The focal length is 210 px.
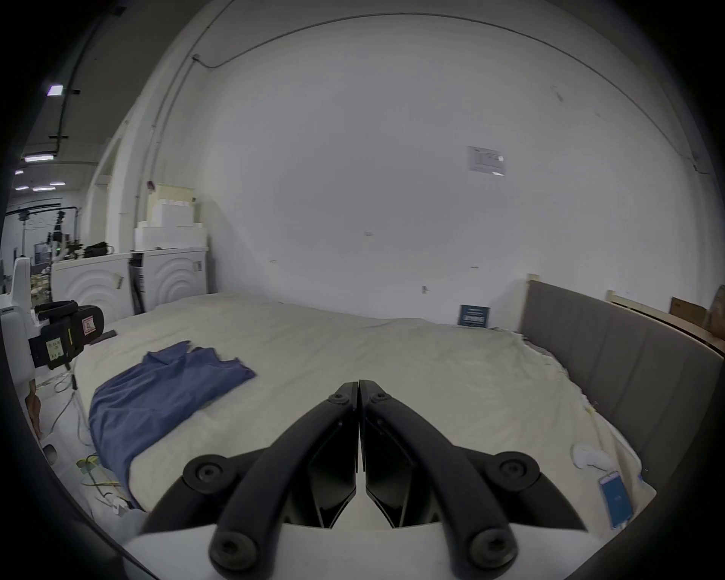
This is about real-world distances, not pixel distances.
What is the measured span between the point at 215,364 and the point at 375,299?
898mm

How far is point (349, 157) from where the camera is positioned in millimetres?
1126

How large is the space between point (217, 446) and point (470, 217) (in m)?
1.352

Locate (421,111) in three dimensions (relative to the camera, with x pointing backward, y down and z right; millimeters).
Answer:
(-969, -1082, 357)

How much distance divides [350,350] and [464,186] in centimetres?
103.2

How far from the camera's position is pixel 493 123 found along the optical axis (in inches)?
34.58

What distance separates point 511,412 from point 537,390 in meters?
0.160

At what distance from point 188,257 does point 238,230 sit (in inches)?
16.88

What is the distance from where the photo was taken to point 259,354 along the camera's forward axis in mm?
645

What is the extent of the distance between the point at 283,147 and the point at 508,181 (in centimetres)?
145.0

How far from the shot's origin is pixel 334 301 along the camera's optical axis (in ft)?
4.234

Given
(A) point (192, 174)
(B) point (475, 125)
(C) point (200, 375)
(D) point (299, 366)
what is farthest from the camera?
(A) point (192, 174)

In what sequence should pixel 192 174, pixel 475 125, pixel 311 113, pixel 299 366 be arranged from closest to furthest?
pixel 299 366 → pixel 475 125 → pixel 311 113 → pixel 192 174

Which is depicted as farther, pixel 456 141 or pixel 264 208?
pixel 264 208

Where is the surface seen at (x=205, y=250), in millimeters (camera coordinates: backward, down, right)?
(-1344, -311, -1201)

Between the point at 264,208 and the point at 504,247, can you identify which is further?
the point at 264,208

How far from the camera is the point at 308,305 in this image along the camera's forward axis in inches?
52.53

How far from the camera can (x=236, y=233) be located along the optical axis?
139.1 cm

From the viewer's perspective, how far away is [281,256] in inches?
52.38

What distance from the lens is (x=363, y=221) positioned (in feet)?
3.864

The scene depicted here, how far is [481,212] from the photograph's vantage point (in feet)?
3.338

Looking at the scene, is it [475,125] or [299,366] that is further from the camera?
[475,125]

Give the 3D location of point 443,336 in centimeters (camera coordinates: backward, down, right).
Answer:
(-92.6, 20.8, 36.7)
